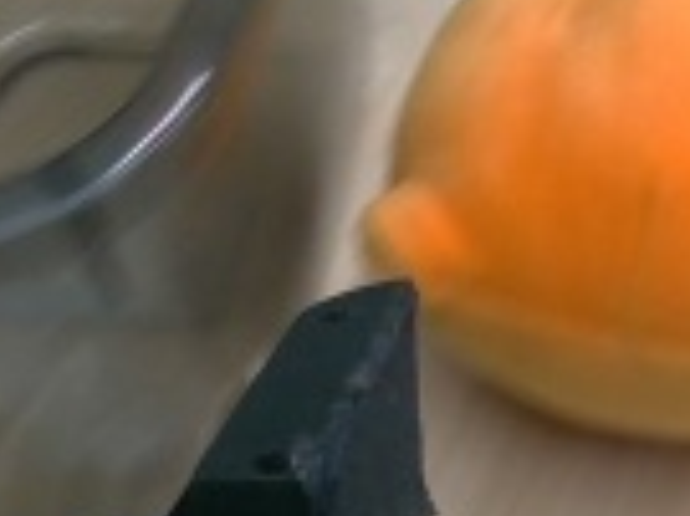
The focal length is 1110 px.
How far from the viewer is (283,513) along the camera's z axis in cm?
7.3

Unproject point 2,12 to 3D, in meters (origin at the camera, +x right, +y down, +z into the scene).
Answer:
(-0.112, -0.083, 0.410)

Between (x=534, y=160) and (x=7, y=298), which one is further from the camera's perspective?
(x=534, y=160)

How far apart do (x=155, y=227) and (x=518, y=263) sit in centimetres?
7.2

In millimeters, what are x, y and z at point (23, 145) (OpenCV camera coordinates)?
(-93, -33, 361)

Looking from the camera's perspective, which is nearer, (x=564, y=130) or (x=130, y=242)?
(x=130, y=242)

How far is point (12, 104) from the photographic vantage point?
0.38 metres

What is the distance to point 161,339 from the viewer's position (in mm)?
192

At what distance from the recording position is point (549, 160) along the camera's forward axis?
0.20m

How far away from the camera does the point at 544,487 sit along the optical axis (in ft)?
0.83

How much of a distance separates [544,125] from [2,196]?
0.10m

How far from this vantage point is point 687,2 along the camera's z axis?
0.20 meters

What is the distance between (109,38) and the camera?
0.39 meters

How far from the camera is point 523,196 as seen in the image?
205 millimetres

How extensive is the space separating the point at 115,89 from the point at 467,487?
187 mm

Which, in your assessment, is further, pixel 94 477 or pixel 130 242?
pixel 94 477

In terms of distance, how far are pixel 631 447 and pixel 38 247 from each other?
0.16m

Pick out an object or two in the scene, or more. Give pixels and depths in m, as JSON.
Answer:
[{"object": "plush", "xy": [682, 150], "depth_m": 0.191}]
